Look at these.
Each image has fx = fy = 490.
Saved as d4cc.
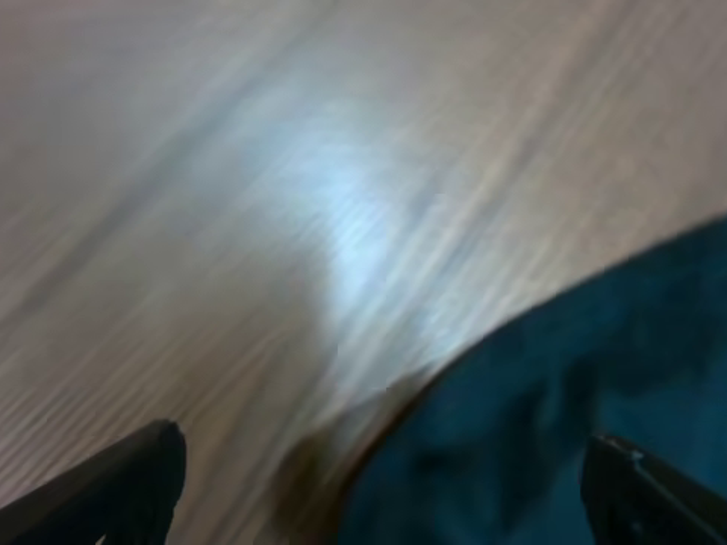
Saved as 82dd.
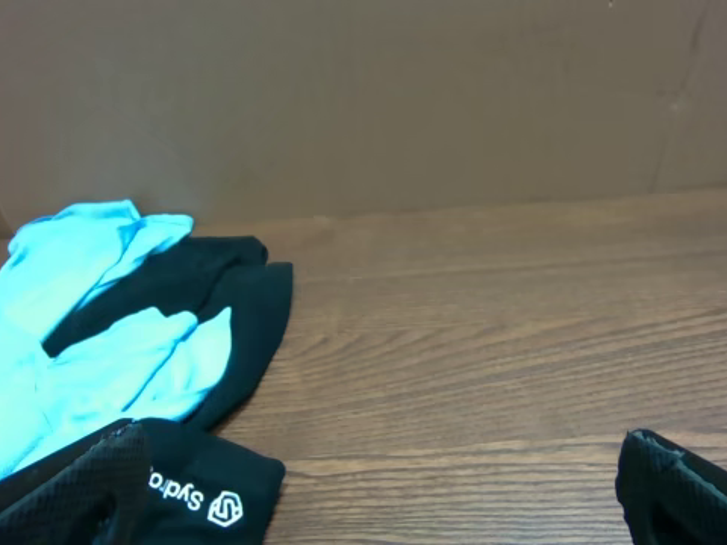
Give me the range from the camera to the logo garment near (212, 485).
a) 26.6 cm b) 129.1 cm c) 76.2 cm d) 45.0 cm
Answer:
a
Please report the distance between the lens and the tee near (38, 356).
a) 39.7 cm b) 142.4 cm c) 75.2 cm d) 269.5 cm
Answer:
a
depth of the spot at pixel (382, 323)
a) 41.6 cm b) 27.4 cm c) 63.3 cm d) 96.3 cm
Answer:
a
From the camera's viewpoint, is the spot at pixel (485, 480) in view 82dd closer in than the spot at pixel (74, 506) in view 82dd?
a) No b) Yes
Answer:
a
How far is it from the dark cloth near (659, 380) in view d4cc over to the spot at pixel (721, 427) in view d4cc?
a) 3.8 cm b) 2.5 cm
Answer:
a
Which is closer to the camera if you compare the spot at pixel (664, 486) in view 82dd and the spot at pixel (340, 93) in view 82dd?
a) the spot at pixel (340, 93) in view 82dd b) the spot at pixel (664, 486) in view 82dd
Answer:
b
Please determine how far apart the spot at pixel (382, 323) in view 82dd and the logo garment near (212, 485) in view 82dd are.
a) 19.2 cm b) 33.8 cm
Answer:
a
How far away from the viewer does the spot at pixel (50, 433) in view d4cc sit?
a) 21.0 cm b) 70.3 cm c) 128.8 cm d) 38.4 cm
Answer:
a
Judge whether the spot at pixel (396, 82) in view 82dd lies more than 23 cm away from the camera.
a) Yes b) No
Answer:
a
